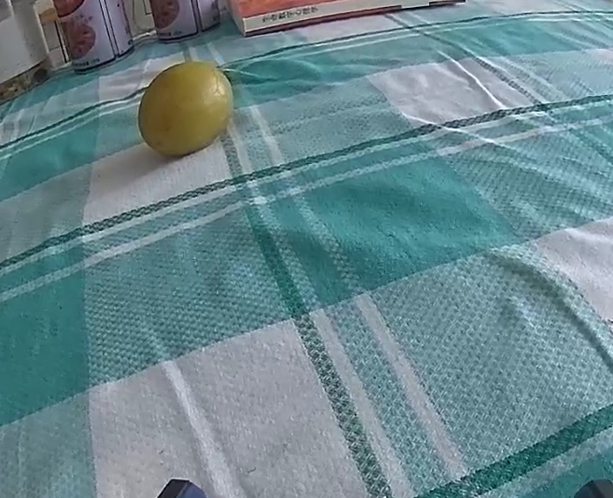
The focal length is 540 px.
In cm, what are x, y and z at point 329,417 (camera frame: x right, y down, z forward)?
(0.6, 4.9, 15.0)

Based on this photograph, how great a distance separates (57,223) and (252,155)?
0.349ft

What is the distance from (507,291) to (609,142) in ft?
0.43

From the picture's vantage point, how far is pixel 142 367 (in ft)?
0.57

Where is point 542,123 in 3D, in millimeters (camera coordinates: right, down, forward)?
(124, -72, 265)

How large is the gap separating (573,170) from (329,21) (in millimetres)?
286

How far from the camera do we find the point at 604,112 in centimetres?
27.2

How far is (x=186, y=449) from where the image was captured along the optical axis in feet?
0.49

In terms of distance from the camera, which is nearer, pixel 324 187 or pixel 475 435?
pixel 475 435

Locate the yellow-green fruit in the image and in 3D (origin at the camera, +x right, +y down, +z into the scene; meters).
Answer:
[186, 106], at (-0.062, -0.073, 0.262)

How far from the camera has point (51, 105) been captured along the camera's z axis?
41.0 cm

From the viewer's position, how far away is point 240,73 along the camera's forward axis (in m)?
0.37

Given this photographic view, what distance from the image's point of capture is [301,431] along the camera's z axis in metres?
0.15

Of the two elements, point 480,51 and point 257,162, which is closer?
point 257,162

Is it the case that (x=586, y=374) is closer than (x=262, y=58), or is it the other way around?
(x=586, y=374)

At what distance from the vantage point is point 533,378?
0.483 feet

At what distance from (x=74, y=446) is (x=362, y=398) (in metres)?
0.10

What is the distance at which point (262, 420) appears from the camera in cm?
15.3
